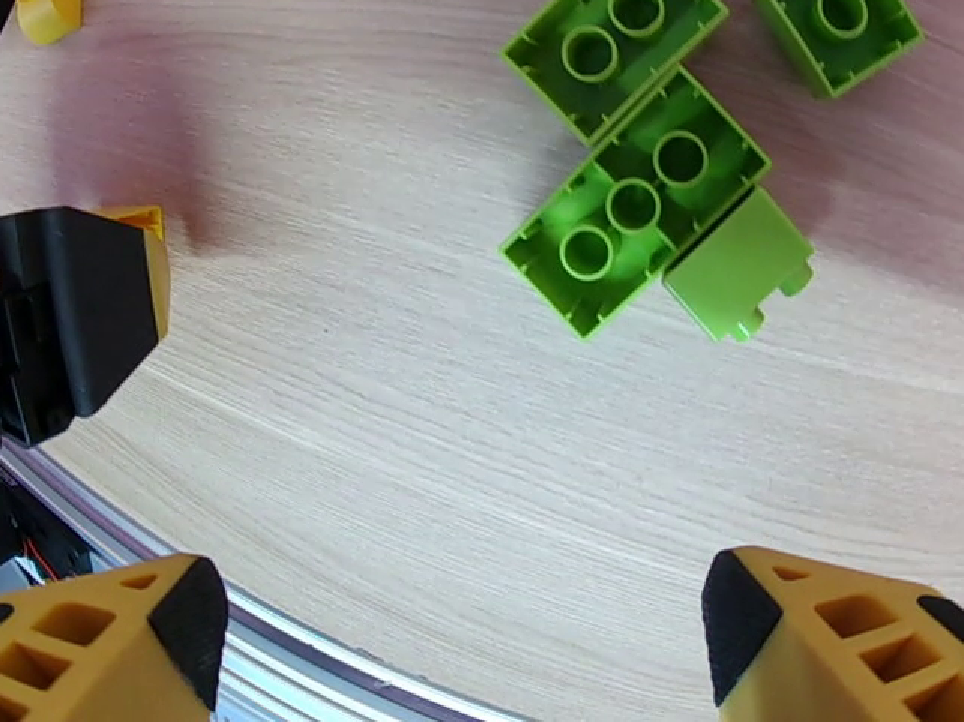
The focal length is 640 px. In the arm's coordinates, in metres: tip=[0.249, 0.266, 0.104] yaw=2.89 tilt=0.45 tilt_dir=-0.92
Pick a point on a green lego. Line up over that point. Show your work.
Green lego: at (632, 11)
Where the gripper would land: (583, 386)
Gap right in the image ≈ 0.014 m
Gap up in the image ≈ 0.101 m
Image right, in the arm's axes = (cos(yaw), sin(yaw)) = (cos(2.89), sin(2.89)) = (-0.969, 0.249)
Image up, in the arm's axes = (-sin(yaw), cos(yaw)) = (-0.249, -0.969)
Move = gap right × image right + gap up × image up = 0.014 × (-0.969, 0.249) + 0.101 × (-0.249, -0.969) = (-0.039, -0.094) m
Target = tip + move = (0.249, 0.266) + (-0.039, -0.094) = (0.210, 0.172) m
Distance to move = √((-0.039)² + (-0.094)²) = 0.102 m
Lined up before the move (within 0.02 m)? 0.102 ≥ 0.02, so no
